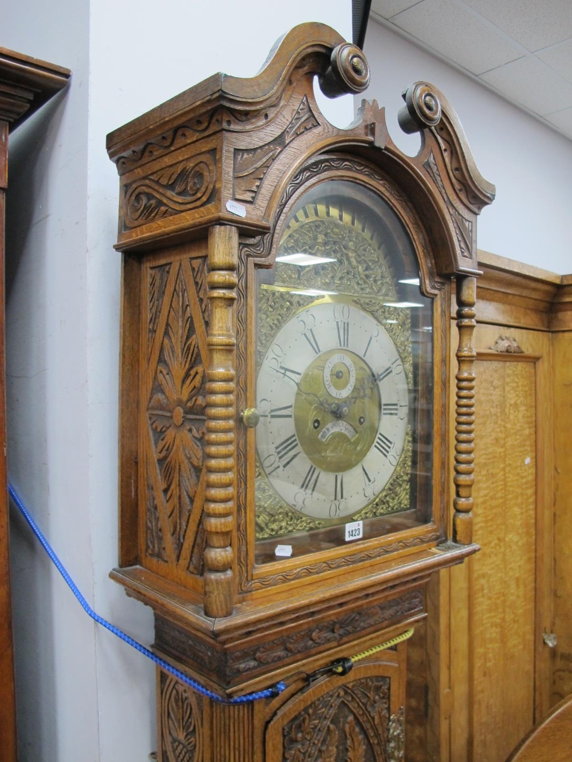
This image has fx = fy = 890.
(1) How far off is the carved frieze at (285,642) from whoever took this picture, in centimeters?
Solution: 107.5 cm or so.
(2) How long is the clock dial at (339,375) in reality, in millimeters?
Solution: It's 469 mm long.
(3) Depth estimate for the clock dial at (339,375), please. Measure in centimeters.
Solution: I'd estimate 114.2 cm.
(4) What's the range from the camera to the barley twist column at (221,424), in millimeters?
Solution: Depth: 967 mm.
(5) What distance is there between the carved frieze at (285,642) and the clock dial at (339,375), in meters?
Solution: About 0.339 m.
